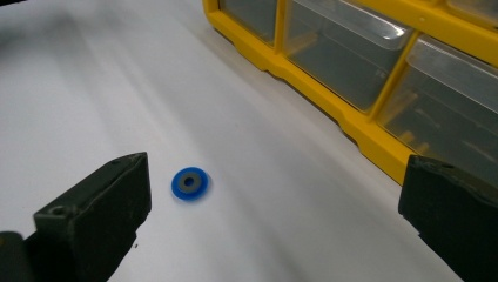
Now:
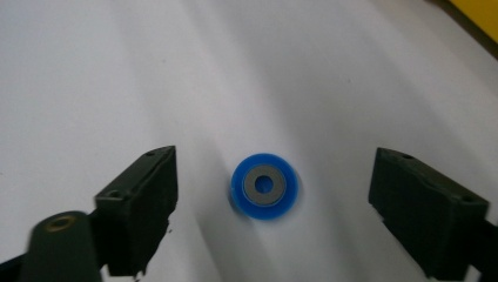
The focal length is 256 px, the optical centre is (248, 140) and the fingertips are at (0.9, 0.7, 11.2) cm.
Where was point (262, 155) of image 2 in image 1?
[188, 168]
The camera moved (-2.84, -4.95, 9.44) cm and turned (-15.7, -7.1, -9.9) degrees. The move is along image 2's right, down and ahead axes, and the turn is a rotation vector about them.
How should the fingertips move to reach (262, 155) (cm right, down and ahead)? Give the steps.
In image 1: (188, 168)
Lens distortion: small
With the camera's turn undone = (188, 168) rotated by (15.7, 7.1, 9.9) degrees = (222, 90)
Parallax in y = 90 − 155 = -65 px
Pixels from centre = 90 − 140 = -50 px
Depth = (focal length × move down − pixels from centre × move ahead) ÷ parallax = (256 × (-4.95) − (-50) × 9.44) ÷ (-65) = (-1267.2 − (-472)) ÷ (-65) = -795.2 ÷ (-65) = 12.2 cm
Right of the camera = (x − centre x) × depth ÷ focal length = (262 − 248) × 12.2 ÷ 256 = 0.7 cm
Down from the camera = (y − centre y) × depth ÷ focal length = (155 − 140) × 12.2 ÷ 256 = 0.7 cm
From the fingertips = (right, down, depth) − fingertips = (0.7, 0.7, 12.2) − (0.9, 0.7, 11.2) = (-0.2, 0.0, 1.0) cm
Between the fingers? maybe
